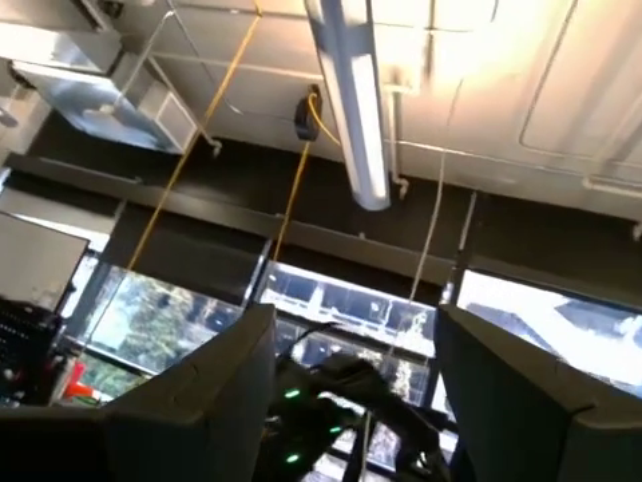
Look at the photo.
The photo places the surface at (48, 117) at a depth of 4.3 m.
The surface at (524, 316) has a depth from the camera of 3.1 m.
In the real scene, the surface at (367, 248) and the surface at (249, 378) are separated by 3.3 m, point to point.
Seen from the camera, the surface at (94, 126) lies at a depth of 3.7 m.
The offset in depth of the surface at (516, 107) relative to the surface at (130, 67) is -0.6 m.
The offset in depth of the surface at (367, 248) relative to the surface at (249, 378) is 3.3 m.
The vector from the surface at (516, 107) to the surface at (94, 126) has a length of 3.3 m.
